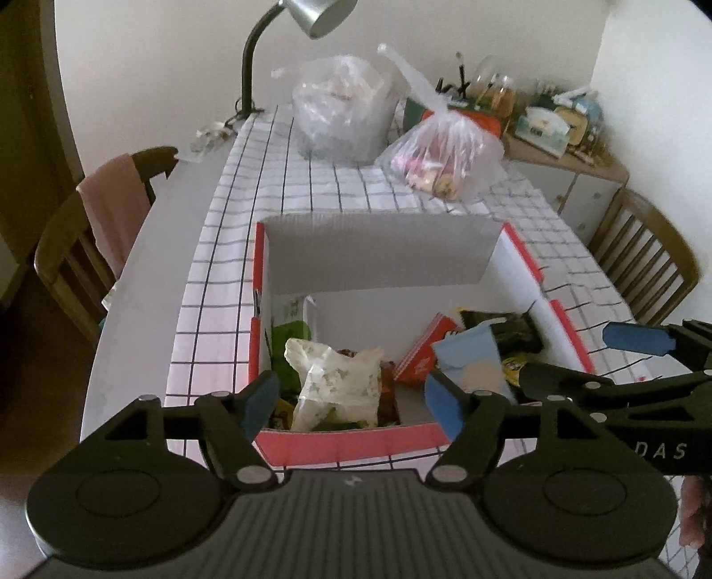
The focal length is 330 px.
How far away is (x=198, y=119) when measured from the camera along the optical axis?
2.701 ft

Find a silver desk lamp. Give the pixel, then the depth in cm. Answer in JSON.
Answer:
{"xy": [321, 17], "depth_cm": 47.2}

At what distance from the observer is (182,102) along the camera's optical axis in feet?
2.530

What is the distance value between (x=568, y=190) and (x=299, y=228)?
93.5 centimetres

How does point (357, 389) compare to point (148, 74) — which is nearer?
point (357, 389)

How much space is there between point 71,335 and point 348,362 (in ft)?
5.209

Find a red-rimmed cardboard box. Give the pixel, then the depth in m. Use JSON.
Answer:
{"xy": [347, 438], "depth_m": 0.199}

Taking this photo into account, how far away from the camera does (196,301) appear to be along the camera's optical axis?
377mm

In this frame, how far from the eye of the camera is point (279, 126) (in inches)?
28.03

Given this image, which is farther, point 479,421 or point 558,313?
point 558,313

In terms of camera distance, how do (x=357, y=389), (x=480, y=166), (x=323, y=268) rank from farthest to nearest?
(x=480, y=166) → (x=323, y=268) → (x=357, y=389)

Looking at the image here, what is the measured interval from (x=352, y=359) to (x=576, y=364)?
20.9 centimetres

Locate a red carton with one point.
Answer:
[423, 351]

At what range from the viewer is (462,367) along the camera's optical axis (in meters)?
0.268

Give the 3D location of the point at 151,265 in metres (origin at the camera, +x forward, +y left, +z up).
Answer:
(0.415, 0.288, 0.045)

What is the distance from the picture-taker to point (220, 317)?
0.366 metres

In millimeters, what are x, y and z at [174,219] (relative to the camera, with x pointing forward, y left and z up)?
(486, 294, 127)

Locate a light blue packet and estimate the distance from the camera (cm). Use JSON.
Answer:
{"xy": [471, 356], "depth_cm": 27.3}

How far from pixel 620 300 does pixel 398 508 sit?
61.5 centimetres

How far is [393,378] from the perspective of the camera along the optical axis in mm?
297

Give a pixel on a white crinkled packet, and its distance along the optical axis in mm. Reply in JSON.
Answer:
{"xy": [337, 382], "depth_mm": 207}

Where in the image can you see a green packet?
(289, 334)

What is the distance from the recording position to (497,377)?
0.264 m
